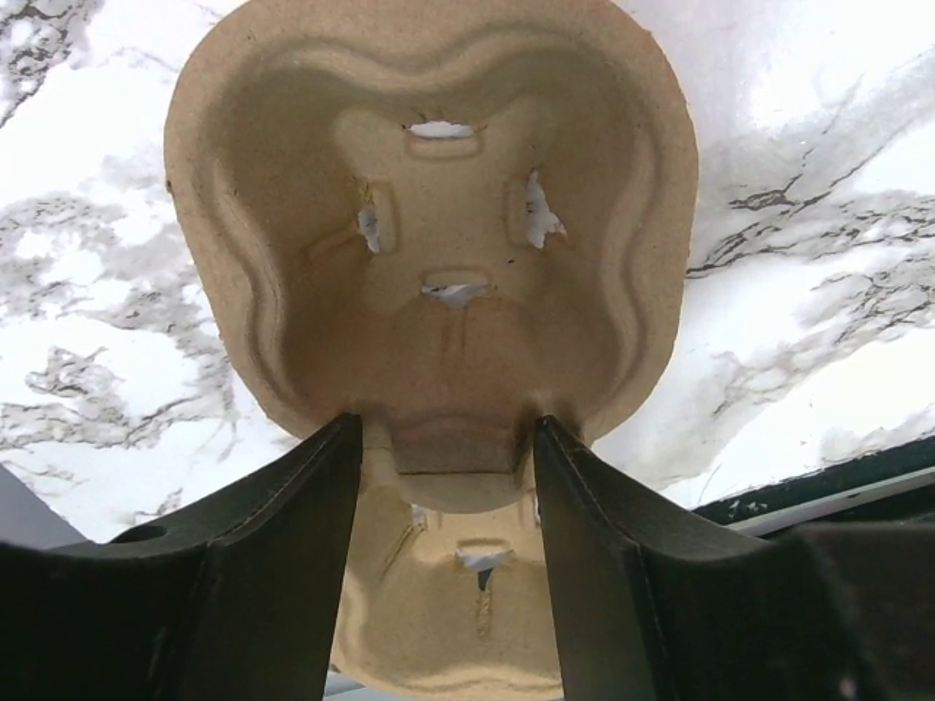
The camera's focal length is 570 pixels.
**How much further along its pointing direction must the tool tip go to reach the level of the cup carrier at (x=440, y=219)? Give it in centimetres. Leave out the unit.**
4.5

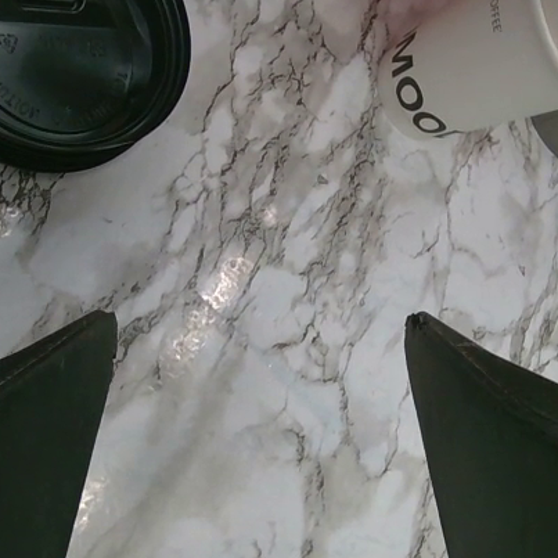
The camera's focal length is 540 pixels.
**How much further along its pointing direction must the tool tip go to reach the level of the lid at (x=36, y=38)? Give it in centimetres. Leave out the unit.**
9.3

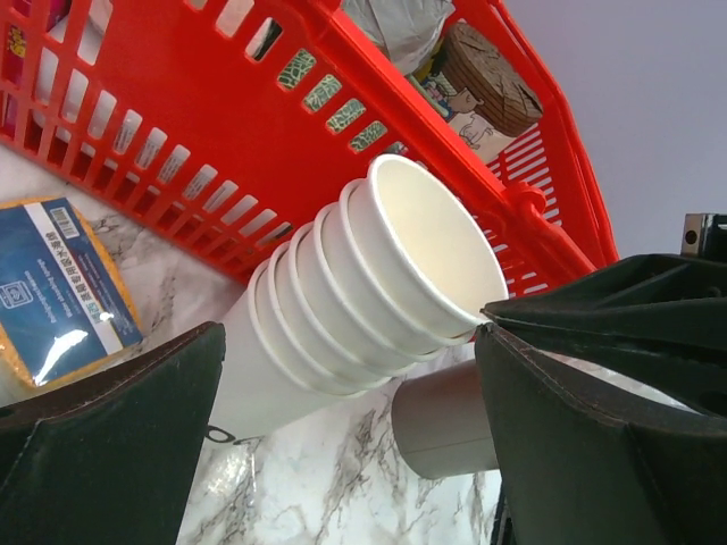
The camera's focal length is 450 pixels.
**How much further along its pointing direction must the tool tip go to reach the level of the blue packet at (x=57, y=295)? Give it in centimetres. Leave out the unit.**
7.0

